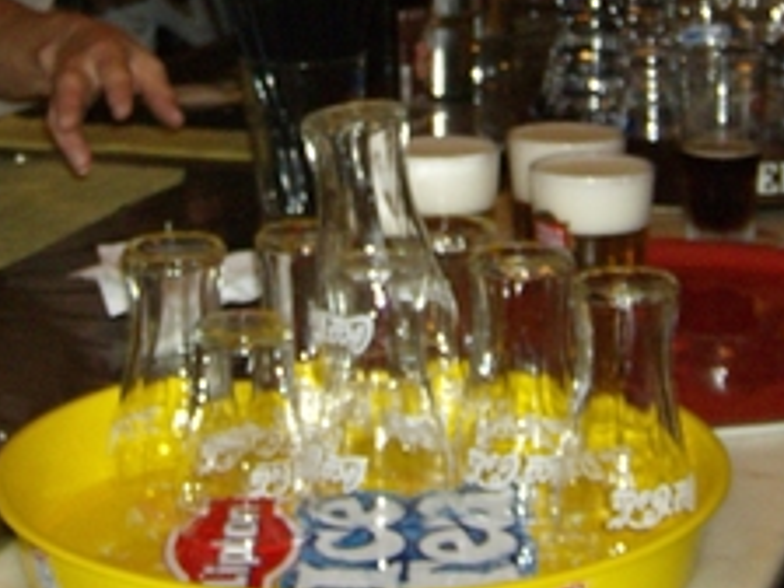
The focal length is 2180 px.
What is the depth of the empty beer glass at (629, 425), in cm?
105.3
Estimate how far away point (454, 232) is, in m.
1.327
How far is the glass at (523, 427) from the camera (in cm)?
109.6
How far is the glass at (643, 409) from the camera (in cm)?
105.3
